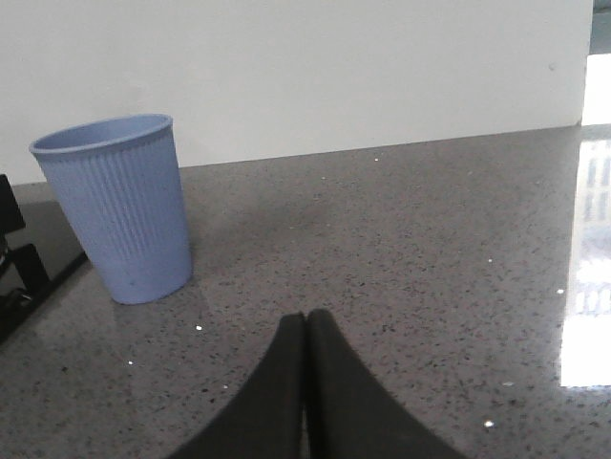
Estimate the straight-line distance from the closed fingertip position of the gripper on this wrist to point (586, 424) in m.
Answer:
0.130

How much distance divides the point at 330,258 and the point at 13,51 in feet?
1.575

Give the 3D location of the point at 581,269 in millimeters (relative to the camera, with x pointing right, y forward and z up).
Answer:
(158, 273, -29)

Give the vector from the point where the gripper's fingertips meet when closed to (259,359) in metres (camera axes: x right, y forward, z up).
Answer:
(-0.026, 0.124, -0.040)

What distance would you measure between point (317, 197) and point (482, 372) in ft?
0.827

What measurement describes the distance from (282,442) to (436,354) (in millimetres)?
177

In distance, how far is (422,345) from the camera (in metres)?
0.232

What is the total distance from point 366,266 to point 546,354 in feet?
0.398

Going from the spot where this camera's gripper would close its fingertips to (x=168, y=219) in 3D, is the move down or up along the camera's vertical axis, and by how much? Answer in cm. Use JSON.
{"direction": "up", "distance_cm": 3.2}

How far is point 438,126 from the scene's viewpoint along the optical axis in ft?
1.763

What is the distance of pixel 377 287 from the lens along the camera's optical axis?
0.285 meters

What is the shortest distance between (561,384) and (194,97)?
18.86 inches

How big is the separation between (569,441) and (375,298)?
120 mm

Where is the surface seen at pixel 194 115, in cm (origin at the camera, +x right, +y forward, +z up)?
(-13.7, 56.0, 12.5)

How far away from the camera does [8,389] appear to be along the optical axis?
0.247 meters

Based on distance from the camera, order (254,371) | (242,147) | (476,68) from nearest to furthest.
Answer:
(254,371) < (476,68) < (242,147)

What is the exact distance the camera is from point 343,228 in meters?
0.368

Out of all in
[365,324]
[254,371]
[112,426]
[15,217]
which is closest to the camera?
[254,371]

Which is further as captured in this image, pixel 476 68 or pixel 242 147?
pixel 242 147

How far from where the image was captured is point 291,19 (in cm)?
50.9

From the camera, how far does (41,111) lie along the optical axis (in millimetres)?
576

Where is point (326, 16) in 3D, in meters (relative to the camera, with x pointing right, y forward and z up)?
(0.019, 0.504, 0.217)

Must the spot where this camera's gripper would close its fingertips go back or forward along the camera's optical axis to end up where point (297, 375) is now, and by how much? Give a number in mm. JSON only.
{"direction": "back", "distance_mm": 33}

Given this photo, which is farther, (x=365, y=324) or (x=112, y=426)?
(x=365, y=324)

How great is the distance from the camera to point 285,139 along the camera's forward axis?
561mm

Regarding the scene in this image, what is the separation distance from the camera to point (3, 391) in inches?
9.72

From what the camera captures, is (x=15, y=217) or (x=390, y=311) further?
(x=15, y=217)
